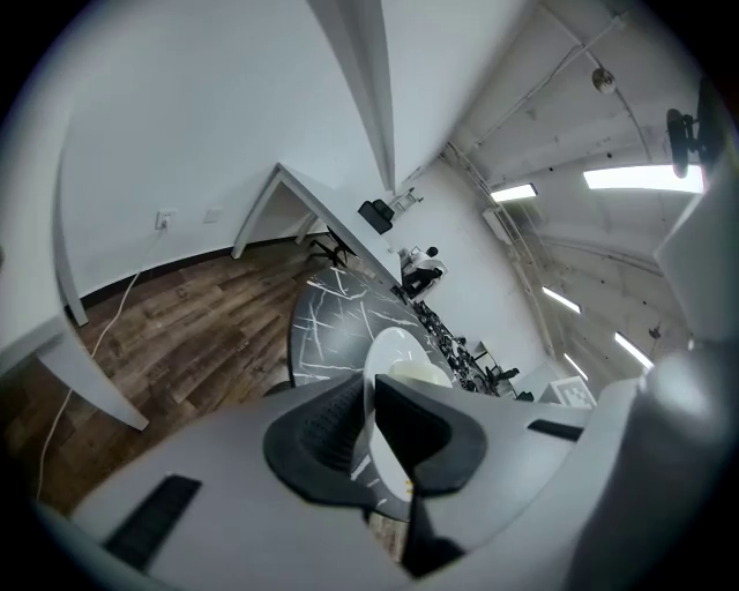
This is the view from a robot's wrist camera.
| relative depth the point at (508, 204) wrt the point at (306, 328) | 2.97 m. |
| the point at (268, 344) distance from lens | 0.92 m. |
| camera range to the point at (433, 221) | 4.17 m. |
| camera range to the point at (405, 249) | 4.50 m. |
| direct distance the point at (520, 259)–the point at (268, 344) | 5.39 m. |
| the point at (410, 224) depth from viewpoint | 4.28 m. |
| depth to the point at (520, 259) | 3.66 m. |
| real distance the point at (508, 204) to the point at (306, 328) | 5.02 m. |
